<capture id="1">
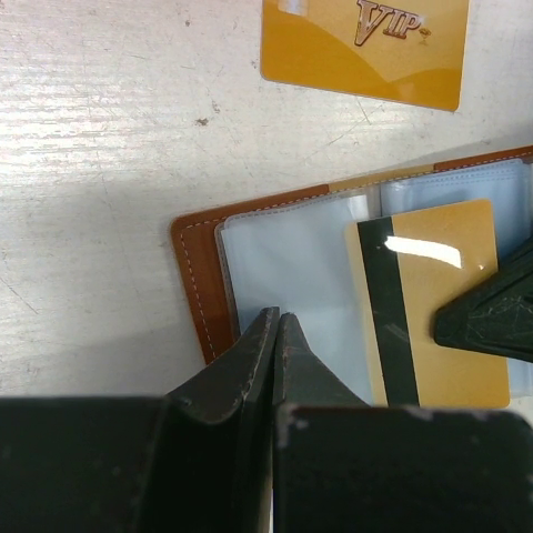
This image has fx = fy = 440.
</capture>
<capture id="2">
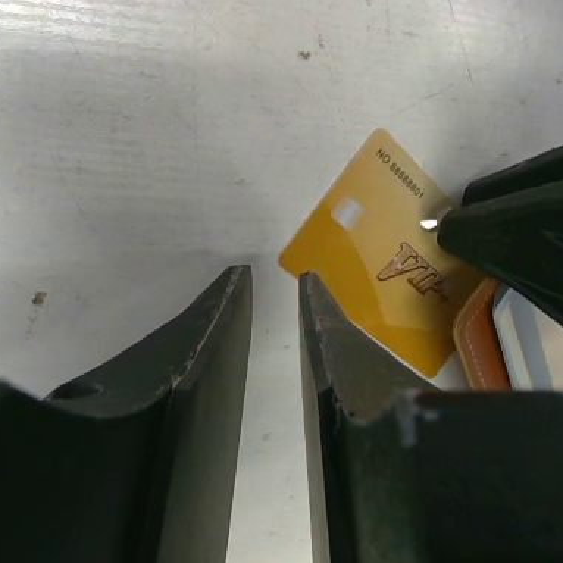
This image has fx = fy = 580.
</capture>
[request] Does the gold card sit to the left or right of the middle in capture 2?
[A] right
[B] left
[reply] A
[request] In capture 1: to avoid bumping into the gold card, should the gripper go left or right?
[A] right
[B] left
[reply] B
